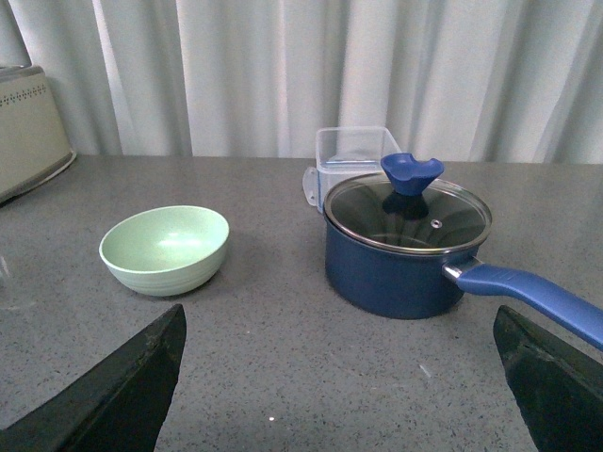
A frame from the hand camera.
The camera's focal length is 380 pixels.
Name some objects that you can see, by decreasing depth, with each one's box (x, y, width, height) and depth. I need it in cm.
1. clear plastic container: [302, 126, 99, 86], 73.2 cm
2. white curtain: [0, 0, 603, 163], 66.0 cm
3. beige appliance: [0, 66, 75, 136], 63.1 cm
4. light green bowl: [99, 205, 130, 91], 45.5 cm
5. blue pot: [324, 174, 279, 177], 31.4 cm

